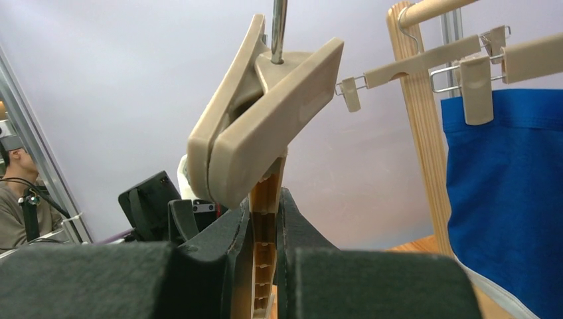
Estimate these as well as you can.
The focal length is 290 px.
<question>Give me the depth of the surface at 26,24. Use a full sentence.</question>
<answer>Judging by eye, the surface at 26,24 is 60.7 centimetres from the camera.</answer>
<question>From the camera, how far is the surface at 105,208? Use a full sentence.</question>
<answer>The surface at 105,208 appears at a camera distance of 71.5 centimetres.</answer>
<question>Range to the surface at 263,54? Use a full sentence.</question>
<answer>The surface at 263,54 has a depth from the camera of 10.0 centimetres.</answer>
